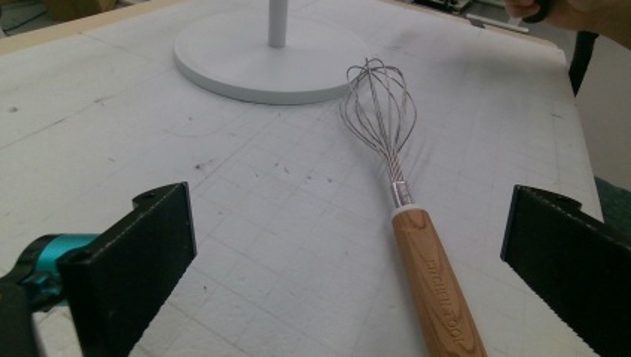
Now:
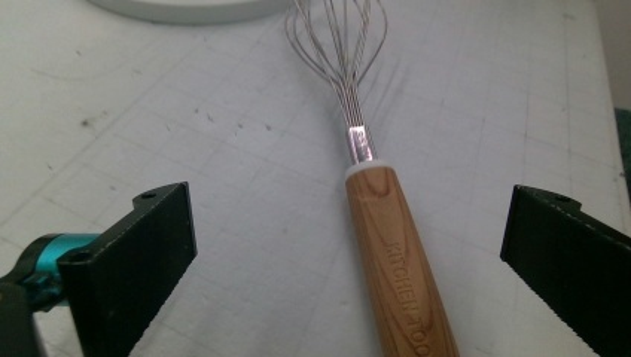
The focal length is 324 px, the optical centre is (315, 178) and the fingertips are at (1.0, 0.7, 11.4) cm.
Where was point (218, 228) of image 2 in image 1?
[297, 247]
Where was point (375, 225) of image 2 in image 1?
[417, 248]
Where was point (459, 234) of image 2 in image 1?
[477, 266]
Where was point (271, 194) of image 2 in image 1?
[334, 226]
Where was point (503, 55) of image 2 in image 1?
[506, 141]
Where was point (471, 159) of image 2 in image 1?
[483, 214]
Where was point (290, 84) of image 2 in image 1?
[344, 150]
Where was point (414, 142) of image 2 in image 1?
[440, 197]
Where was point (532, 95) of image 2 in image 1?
[530, 171]
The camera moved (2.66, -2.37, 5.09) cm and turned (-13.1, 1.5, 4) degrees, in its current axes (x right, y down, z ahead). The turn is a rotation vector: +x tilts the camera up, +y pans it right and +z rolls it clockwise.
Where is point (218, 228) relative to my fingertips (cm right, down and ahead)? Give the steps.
In image 1: (297, 247)
Lens distortion: small
With the camera's turn undone = (297, 247) rotated by (13.1, -1.5, -4) degrees = (291, 173)
Shift in x = 291 - 218 = 73 px
Pixels from centre = 291 - 315 = -24 px
Depth = (focal length * move right - pixels from centre * move ahead) / shift = (324 * 2.66 - (-24) * 5.09) / 73 = (861.84 - (-122.16)) / 73 = 984 / 73 = 13.5 cm
Right of the camera = (x - centre x) * depth / focal length = (218 - 315) * 13.5 / 324 = -4.0 cm
Down from the camera = (y - centre y) * depth / focal length = (228 - 178) * 13.5 / 324 = 2.1 cm
From the fingertips = (right, down, depth) - fingertips = (-4.0, 2.1, 13.5) - (1.0, 0.7, 11.4) = (-5.0, 1.4, 2.1) cm
If I closed now, would that point be between the fingertips? no
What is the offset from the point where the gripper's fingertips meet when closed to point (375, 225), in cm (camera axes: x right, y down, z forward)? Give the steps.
In image 1: (417, 248)
Lens distortion: small
With the camera's turn undone = (417, 248) rotated by (13.1, -1.5, -4) degrees = (408, 166)
Shift in y = 166 - 225 = -59 px
Pixels from centre = 166 - 178 = -12 px
Depth = (focal length * move down - pixels from centre * move ahead) / shift = (324 * (-2.37) - (-12) * 5.09) / (-59) = (-767.88 - (-61.08)) / (-59) = -706.8 / (-59) = 12.0 cm
Right of the camera = (x - centre x) * depth / focal length = (375 - 315) * 12.0 / 324 = 2.2 cm
Down from the camera = (y - centre y) * depth / focal length = (225 - 178) * 12.0 / 324 = 1.7 cm
From the fingertips = (right, down, depth) - fingertips = (2.2, 1.7, 12.0) - (1.0, 0.7, 11.4) = (1.2, 1.0, 0.6) cm
If I closed now, would that point be between the fingertips? maybe
